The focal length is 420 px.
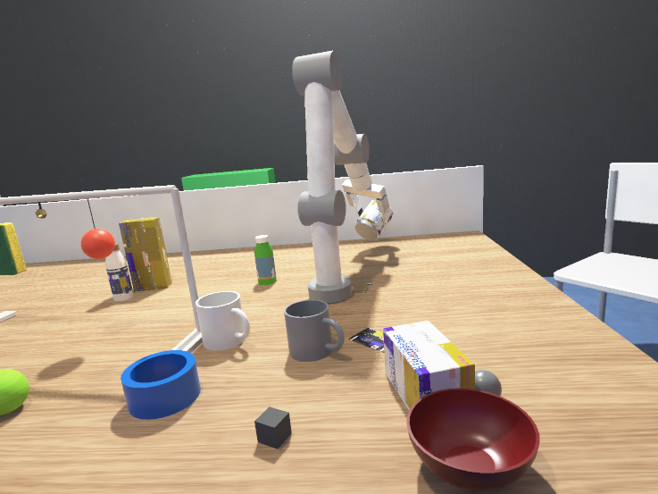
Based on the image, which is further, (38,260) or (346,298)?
(38,260)

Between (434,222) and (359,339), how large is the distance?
77.2 cm

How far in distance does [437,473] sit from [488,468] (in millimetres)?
69

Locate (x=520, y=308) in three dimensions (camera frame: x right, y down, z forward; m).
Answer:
(0.357, 0.115, 0.775)

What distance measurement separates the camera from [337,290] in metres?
0.869

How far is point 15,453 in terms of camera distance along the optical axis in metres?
0.502

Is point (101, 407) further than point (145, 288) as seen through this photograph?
No

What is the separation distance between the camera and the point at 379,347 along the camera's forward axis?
679mm

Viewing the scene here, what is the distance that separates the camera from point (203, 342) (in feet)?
2.409

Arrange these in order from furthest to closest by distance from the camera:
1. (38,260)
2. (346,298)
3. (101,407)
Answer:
1. (38,260)
2. (346,298)
3. (101,407)

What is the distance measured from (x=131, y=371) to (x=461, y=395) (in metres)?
0.441

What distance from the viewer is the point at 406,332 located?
565mm

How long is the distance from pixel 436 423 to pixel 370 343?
239 millimetres

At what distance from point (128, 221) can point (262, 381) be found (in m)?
0.637

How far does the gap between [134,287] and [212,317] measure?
47.8 cm

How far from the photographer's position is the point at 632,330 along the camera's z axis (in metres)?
2.080

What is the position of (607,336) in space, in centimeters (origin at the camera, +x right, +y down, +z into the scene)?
(43.5, 14.0, 65.2)

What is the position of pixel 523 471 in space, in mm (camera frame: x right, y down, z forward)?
(171, 197, 364)

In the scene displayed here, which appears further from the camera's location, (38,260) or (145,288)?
(38,260)

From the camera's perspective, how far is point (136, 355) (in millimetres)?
726

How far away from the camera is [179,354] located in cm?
61.3

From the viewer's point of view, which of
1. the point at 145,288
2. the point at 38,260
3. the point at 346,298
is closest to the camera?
the point at 346,298

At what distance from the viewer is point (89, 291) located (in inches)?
43.51
